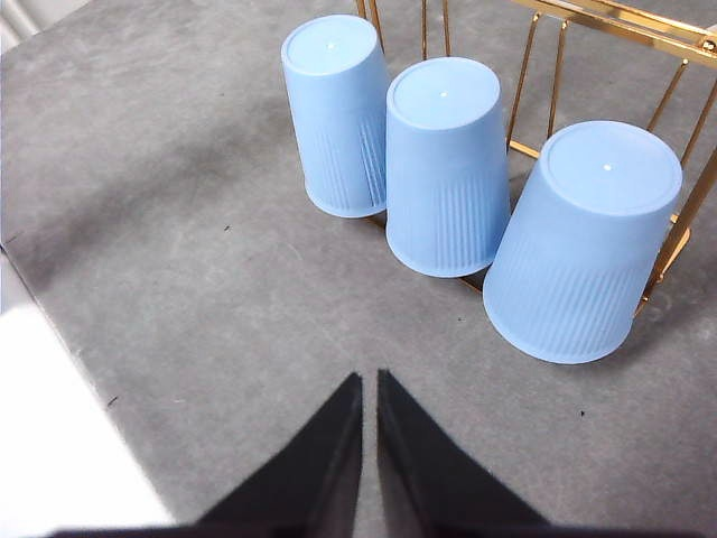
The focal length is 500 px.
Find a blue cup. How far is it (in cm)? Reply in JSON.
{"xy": [566, 279], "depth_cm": 20.9}
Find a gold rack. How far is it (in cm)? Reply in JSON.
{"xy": [690, 44], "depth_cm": 21.3}
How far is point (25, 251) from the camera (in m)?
0.459
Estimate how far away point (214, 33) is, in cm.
59.5
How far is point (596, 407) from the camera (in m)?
0.299
